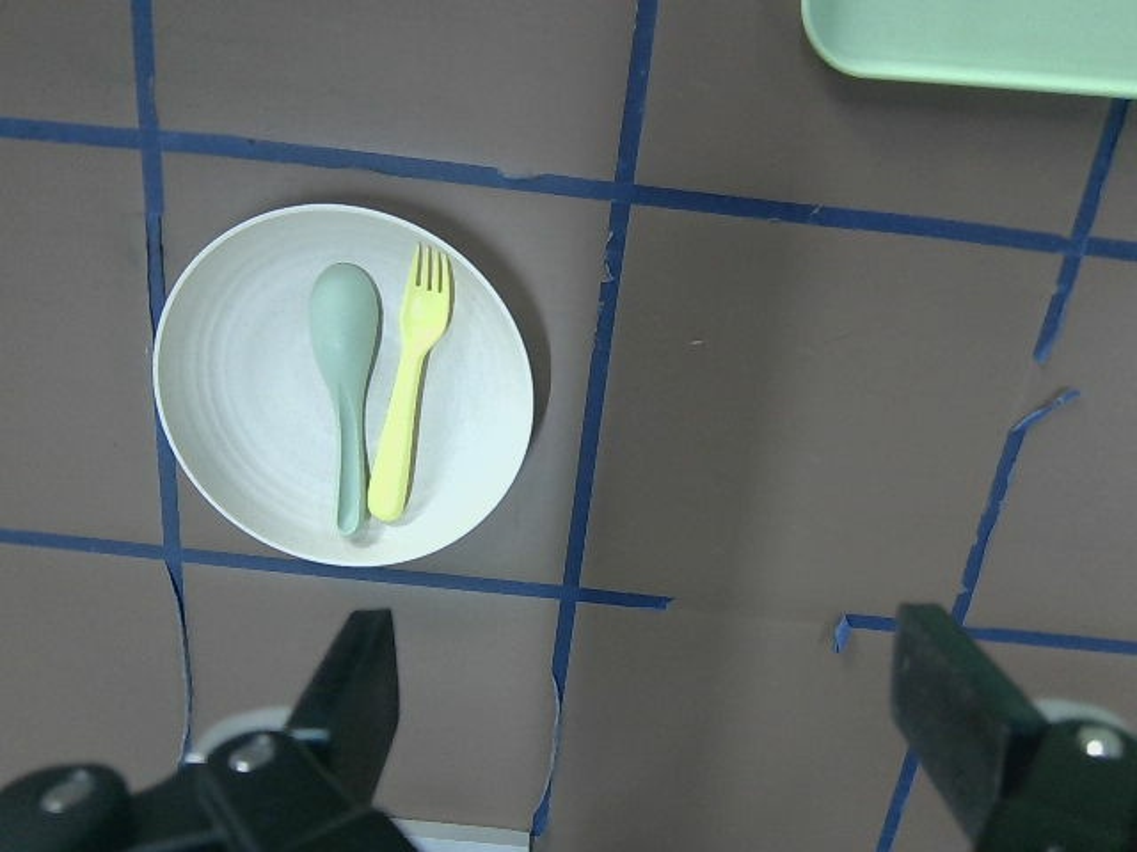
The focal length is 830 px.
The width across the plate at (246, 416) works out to 197mm.
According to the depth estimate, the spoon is 434mm from the camera.
